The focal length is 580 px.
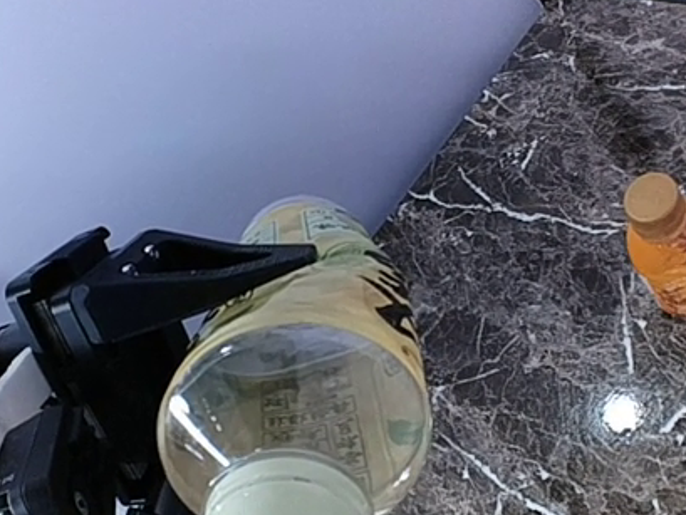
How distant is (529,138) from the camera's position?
0.60 meters

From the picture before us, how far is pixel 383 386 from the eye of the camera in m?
0.12

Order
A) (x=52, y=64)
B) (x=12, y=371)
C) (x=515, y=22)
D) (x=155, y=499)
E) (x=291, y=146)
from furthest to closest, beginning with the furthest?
(x=515, y=22), (x=291, y=146), (x=52, y=64), (x=155, y=499), (x=12, y=371)

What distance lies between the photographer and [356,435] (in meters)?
0.12

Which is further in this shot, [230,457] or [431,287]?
[431,287]

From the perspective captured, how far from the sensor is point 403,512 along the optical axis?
468 mm

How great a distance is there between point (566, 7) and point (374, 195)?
355mm

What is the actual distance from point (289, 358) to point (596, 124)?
522mm

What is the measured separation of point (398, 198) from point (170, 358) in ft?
1.86

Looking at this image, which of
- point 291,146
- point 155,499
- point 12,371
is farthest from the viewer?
point 291,146

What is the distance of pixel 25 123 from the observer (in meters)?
0.51

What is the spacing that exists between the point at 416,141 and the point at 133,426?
0.60m

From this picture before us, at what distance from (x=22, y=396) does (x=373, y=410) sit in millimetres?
117

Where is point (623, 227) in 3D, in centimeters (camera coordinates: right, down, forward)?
(24.6, -2.7, 46.5)

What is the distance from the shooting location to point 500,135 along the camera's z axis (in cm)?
63.1

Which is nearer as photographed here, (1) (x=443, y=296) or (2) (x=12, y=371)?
(2) (x=12, y=371)

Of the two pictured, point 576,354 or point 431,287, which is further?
point 431,287

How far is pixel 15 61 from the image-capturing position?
0.48m

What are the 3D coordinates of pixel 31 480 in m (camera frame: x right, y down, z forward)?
(-0.072, 0.053, 0.114)

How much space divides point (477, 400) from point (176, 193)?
0.38m

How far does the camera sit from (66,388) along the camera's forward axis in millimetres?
182

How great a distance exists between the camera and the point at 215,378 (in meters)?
0.12

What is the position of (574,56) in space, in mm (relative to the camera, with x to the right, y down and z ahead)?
(272, -232, 607)
